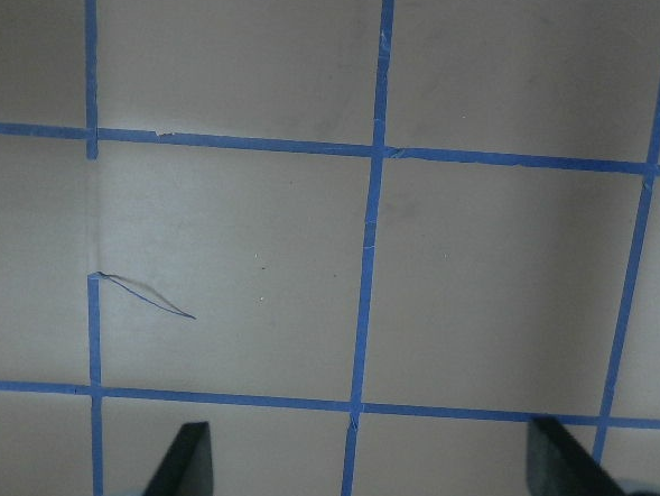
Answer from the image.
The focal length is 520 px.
Between the spot at x=243, y=457 and the spot at x=17, y=112, the nearer to the camera turns out to be the spot at x=17, y=112.
Of the spot at x=475, y=370 and the spot at x=356, y=23, the one farther from the camera is the spot at x=475, y=370.
As the crow flies, the spot at x=475, y=370 to the spot at x=356, y=23 is 13 inches.
The distance from the camera to the spot at x=417, y=433 is 20 inches.
Along the camera's viewing axis, the spot at x=550, y=262 is 19 inches out.
